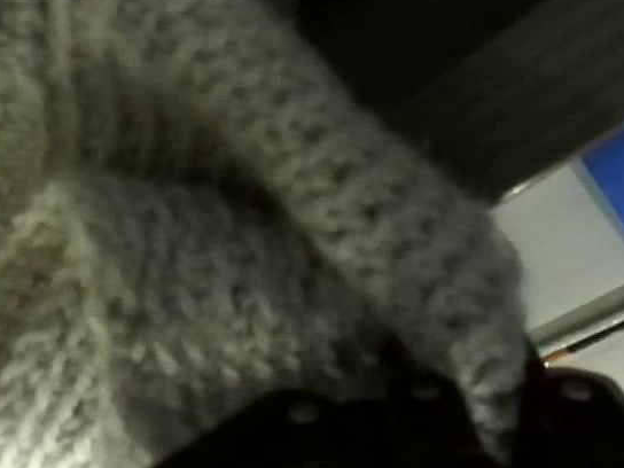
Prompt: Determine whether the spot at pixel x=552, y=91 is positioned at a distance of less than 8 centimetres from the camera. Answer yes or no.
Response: no

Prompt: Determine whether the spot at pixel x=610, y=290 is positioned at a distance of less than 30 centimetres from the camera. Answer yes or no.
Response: yes

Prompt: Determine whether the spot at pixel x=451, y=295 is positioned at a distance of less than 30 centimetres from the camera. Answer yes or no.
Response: yes

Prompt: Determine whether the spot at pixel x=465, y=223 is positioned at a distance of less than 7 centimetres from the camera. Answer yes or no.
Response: no

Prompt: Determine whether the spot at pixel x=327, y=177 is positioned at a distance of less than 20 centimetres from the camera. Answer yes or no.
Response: yes

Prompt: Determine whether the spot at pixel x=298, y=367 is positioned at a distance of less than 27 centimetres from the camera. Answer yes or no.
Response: yes

